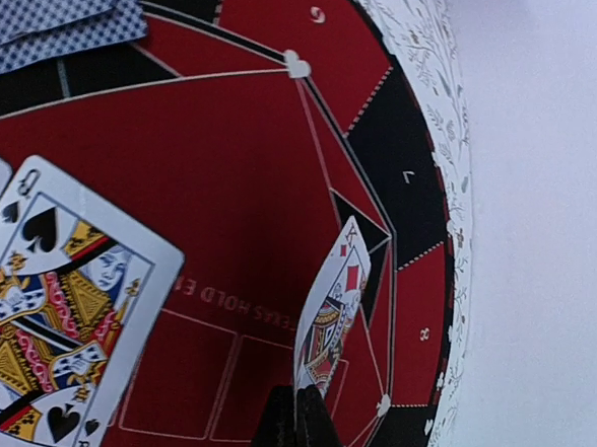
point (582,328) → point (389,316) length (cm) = 21.2
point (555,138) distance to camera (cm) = 26.9
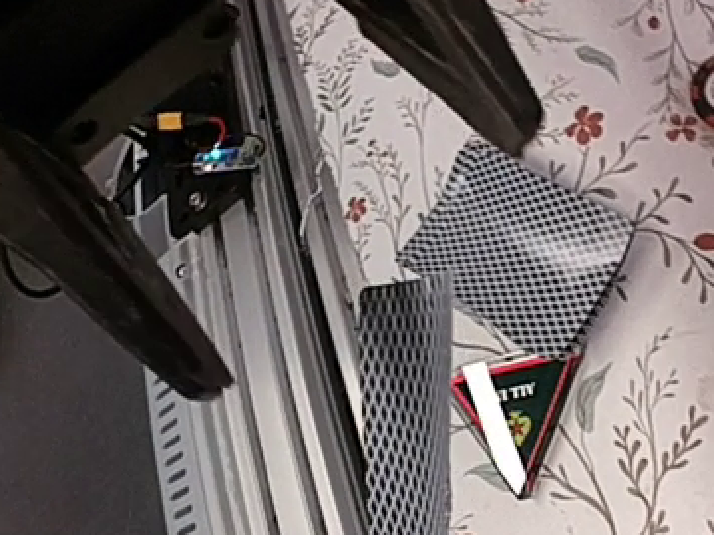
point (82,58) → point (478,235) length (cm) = 19.1
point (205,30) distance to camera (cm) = 15.1
